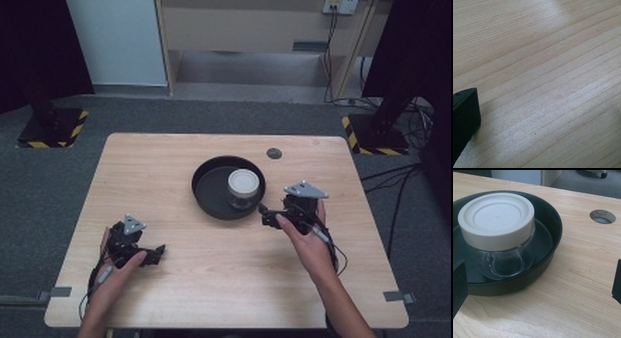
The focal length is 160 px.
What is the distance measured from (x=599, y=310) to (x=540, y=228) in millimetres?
158

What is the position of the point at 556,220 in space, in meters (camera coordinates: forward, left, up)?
(0.238, -0.029, 0.051)

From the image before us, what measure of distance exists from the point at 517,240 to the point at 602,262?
15.4 centimetres

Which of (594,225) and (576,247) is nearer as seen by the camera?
(576,247)

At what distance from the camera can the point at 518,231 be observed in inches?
5.59

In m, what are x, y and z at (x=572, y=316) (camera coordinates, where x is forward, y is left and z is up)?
(0.189, -0.042, -0.075)

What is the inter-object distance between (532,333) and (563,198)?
302 millimetres

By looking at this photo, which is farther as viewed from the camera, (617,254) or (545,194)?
(545,194)

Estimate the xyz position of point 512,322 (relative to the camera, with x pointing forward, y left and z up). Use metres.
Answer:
(0.183, 0.029, -0.081)

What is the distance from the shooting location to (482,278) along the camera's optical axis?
214mm

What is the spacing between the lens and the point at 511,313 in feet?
0.62

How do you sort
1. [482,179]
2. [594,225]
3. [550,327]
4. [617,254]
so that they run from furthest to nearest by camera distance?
[482,179] → [594,225] → [617,254] → [550,327]

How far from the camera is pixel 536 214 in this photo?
28.3 centimetres

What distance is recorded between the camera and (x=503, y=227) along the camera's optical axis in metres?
0.15

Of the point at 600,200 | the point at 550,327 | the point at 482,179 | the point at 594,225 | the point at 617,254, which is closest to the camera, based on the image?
the point at 550,327

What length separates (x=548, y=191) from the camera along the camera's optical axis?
0.40 m

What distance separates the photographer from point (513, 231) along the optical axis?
139 mm

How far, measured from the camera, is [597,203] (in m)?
0.36

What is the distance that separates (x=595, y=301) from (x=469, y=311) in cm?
15.9

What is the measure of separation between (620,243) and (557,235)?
0.12 meters

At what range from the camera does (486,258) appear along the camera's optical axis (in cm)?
15.5

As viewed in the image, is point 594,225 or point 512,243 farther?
point 594,225

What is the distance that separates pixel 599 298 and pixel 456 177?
0.50 m
